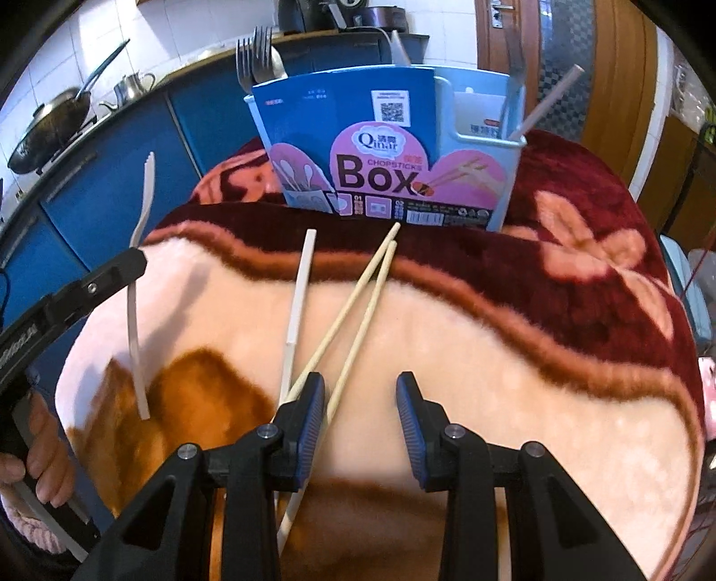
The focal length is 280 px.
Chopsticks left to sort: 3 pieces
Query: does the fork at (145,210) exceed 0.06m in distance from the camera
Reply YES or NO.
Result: YES
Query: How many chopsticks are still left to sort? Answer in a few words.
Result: 3 pieces
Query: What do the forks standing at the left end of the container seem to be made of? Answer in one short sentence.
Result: The forks seem to be made of metal.
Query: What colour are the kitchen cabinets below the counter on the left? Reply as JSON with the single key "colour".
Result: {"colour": "blue"}
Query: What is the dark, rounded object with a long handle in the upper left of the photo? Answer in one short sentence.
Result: It is a cooking pan.
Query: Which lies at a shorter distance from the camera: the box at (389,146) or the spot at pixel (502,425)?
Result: The spot at pixel (502,425) is closer.
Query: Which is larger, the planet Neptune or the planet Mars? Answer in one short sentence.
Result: Neptune is larger than Mars.
